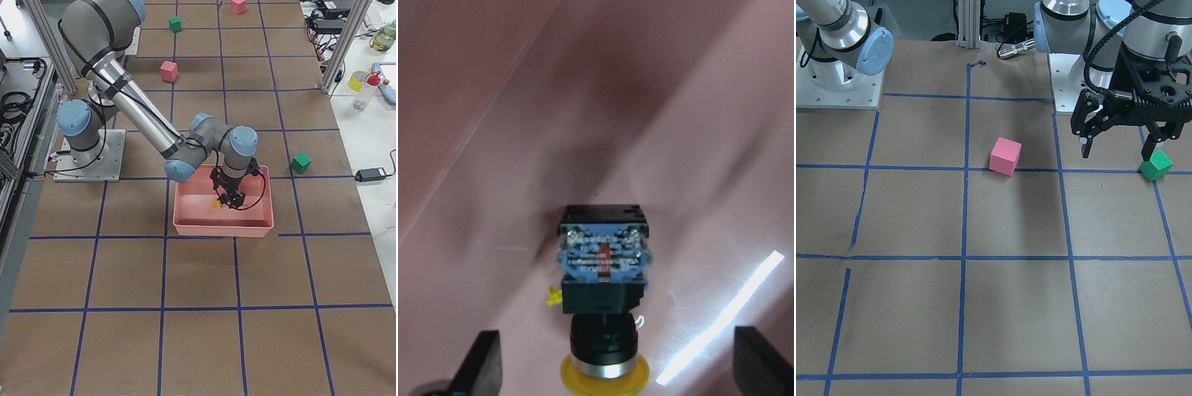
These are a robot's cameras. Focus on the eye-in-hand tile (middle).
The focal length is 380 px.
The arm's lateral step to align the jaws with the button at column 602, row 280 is 6 mm to the left.
